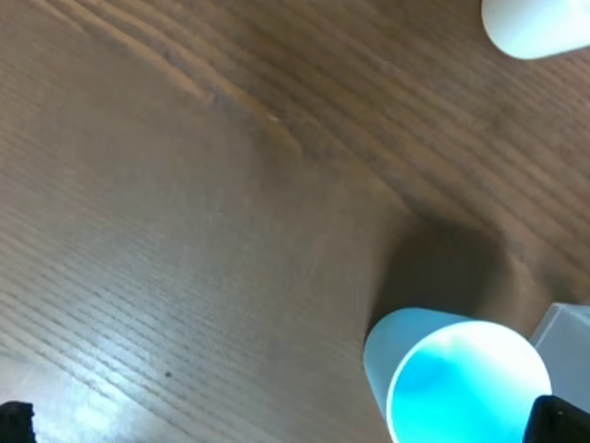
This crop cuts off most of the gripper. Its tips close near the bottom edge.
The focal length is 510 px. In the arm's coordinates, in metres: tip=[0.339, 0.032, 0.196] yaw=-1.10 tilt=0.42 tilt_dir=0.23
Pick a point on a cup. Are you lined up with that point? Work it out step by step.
Cup: pixel (562, 5)
Spot straight below the gripper: (230, 283)
Offset right in the image ≈ 0.143 m
Offset up in the image ≈ 0.134 m
Image right, in the arm's axes = (cos(yaw), sin(yaw)) = (cos(-1.10), sin(-1.10)) = (0.454, -0.891)
Image up, in the arm's axes = (-sin(yaw), cos(yaw)) = (0.891, 0.454)
Move = offset right * image right + offset up * image up = 0.143 * (0.454, -0.891) + 0.134 * (0.891, 0.454) = (0.184, -0.067) m
Goal = tip + move = (0.339, 0.032) + (0.184, -0.067) = (0.523, -0.035) m
Length of the move = sqrt(0.184^2 + (-0.067)^2) = 0.196 m
Lined up (within 0.02 m)? 0.196 >= 0.02, so no
